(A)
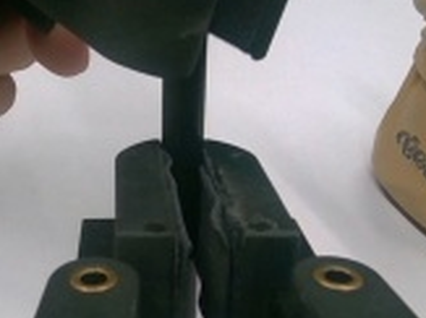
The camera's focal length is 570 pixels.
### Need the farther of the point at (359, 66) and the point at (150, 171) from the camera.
the point at (359, 66)

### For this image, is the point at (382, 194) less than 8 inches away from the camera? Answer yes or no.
no

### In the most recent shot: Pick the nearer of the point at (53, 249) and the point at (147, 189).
the point at (147, 189)

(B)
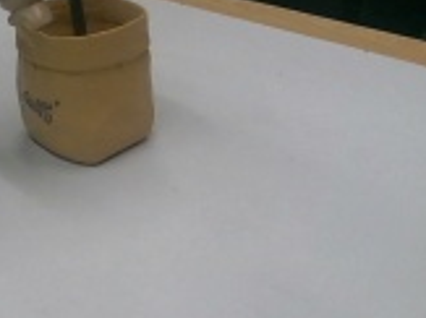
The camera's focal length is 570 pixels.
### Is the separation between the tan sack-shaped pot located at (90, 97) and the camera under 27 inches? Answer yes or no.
yes

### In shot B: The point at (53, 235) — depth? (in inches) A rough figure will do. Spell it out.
eleven inches

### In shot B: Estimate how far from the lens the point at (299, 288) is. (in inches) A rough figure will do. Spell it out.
ten inches

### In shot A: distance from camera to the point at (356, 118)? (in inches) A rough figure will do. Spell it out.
twelve inches

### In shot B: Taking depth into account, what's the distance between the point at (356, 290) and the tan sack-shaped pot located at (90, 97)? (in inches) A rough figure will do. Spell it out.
six inches

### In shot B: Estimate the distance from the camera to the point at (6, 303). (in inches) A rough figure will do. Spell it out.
nine inches

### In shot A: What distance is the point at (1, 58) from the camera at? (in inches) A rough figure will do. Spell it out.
six inches

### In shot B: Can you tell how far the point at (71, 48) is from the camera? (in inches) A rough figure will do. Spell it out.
eleven inches

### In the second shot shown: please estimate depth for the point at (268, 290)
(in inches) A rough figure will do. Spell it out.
ten inches

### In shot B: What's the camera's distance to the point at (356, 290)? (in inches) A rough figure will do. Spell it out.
ten inches

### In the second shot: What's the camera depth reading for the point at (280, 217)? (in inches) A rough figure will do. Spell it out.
eleven inches

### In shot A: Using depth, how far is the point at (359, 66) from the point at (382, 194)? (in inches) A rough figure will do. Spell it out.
five inches

